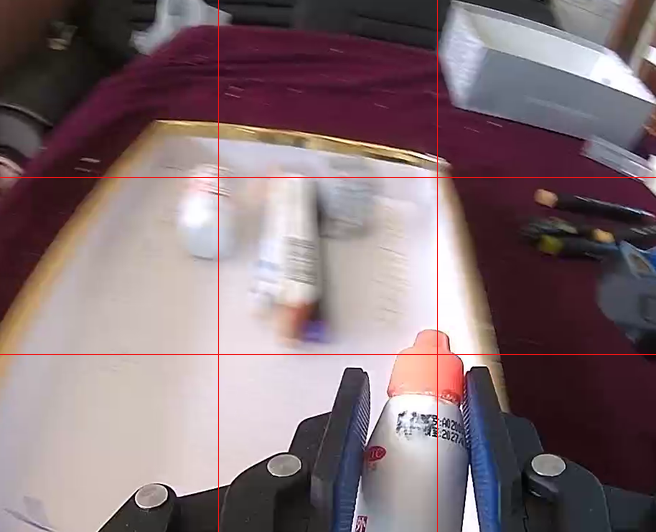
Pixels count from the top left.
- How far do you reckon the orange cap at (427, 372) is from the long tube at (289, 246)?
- 14.7 centimetres.
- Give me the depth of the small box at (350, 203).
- 28.2 centimetres.
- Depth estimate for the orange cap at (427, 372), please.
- 10.7 centimetres.
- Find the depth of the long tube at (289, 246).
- 24.1 centimetres.
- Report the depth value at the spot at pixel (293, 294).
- 22.0 centimetres.
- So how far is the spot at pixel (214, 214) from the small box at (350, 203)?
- 8.7 centimetres.
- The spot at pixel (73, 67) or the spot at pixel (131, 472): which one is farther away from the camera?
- The spot at pixel (73, 67).
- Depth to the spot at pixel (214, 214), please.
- 25.4 centimetres.
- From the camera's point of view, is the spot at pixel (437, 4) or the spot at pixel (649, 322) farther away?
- The spot at pixel (437, 4).
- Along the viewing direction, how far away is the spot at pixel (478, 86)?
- 47.8 centimetres.
